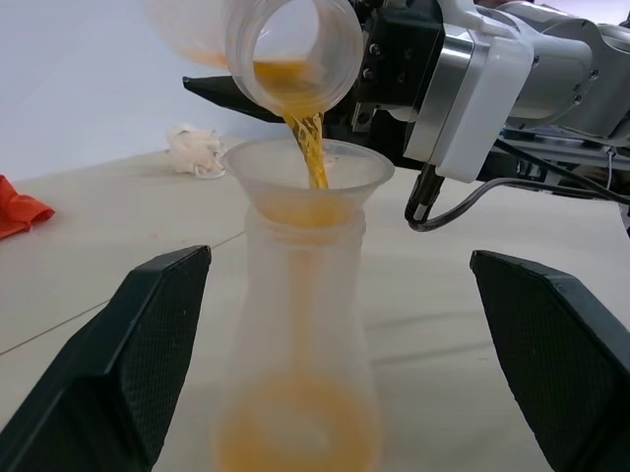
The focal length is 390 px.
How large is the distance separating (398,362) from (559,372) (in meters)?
0.189

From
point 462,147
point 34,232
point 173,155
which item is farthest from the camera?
point 173,155

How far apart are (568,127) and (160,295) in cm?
23.3

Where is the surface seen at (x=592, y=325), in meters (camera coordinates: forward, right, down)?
(0.062, 0.045, 0.014)

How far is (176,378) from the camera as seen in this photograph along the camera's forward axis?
7.6 centimetres

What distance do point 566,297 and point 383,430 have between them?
158 mm

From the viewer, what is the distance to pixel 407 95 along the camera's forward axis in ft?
0.471

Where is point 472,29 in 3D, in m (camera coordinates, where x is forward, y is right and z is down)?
(0.144, 0.059, -0.078)

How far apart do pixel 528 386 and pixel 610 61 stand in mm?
195

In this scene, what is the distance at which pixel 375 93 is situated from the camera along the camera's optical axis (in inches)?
5.69

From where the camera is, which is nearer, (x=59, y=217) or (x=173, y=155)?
(x=59, y=217)

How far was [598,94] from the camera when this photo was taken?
200 millimetres

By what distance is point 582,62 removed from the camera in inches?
7.25

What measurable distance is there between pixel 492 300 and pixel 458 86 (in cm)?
8.5

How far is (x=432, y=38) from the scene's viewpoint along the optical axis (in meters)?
0.134

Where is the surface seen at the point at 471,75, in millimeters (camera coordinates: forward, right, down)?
(136, 55, -57)

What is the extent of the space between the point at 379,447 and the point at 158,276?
163mm

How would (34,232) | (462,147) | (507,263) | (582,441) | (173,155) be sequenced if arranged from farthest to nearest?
(173,155) → (34,232) → (462,147) → (507,263) → (582,441)

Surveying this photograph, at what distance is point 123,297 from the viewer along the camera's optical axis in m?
0.068

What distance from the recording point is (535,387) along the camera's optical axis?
0.073 metres

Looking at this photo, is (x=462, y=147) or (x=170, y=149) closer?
(x=462, y=147)

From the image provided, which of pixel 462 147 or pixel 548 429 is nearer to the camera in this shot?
pixel 548 429

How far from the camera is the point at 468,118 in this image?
0.466 feet
